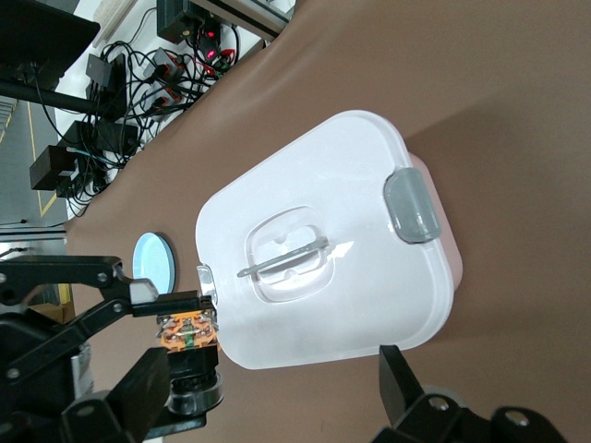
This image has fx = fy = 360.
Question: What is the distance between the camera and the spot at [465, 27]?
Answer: 42.3 centimetres

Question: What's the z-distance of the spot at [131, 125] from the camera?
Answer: 98.3 centimetres

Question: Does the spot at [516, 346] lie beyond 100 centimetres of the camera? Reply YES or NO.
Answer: NO

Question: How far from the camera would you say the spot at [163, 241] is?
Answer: 84.5 centimetres

